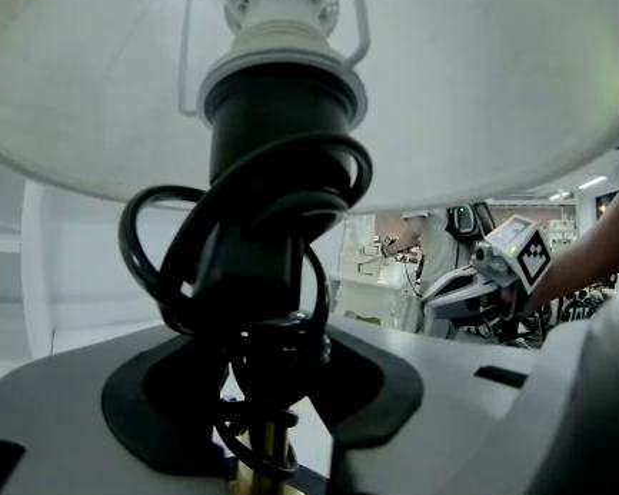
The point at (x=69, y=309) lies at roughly 31.6 cm from the camera.
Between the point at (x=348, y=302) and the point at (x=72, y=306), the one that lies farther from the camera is the point at (x=348, y=302).
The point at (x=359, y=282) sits 137.0 cm from the camera.
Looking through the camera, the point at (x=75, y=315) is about 32.8 cm away.
